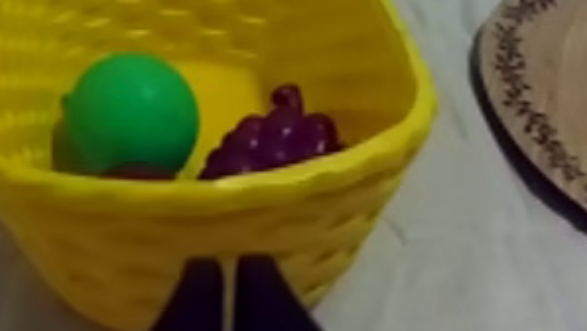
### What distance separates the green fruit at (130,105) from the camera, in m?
0.365

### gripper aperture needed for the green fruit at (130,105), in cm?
6.5

